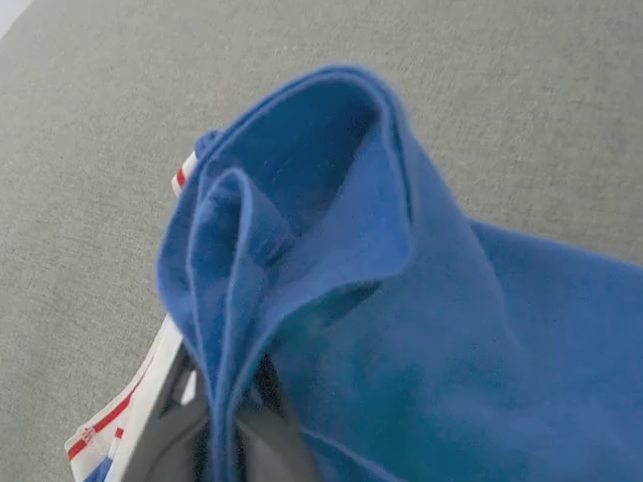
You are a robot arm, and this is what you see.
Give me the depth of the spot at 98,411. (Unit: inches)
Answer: about 8.9in
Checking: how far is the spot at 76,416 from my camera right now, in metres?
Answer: about 0.229m
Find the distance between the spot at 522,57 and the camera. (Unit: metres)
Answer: about 0.262m
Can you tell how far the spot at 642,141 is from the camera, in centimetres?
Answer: about 22.3cm
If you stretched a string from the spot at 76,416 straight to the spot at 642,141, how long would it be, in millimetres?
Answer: about 282mm
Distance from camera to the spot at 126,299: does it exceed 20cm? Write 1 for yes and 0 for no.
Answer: 1
